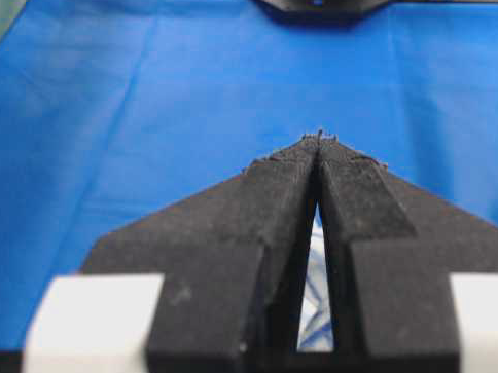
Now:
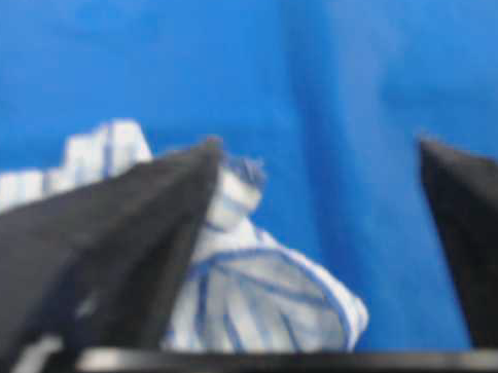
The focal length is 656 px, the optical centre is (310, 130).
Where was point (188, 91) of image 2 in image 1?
hidden
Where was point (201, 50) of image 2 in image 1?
hidden
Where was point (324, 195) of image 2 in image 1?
hidden
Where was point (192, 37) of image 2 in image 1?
hidden
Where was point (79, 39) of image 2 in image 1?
hidden
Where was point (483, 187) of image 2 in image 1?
on the gripper
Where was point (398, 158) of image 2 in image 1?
out of view
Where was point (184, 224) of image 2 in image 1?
on the gripper
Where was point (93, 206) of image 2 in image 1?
on the gripper
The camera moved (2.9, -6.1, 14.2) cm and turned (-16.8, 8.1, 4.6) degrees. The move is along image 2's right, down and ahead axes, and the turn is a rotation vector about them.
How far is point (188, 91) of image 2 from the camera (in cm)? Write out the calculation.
Same point in image 1: hidden, so can't triangulate
Estimated depth ≈ 42.4 cm
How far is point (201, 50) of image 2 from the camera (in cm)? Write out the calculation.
Same point in image 1: hidden, so can't triangulate
Estimated depth ≈ 44.8 cm
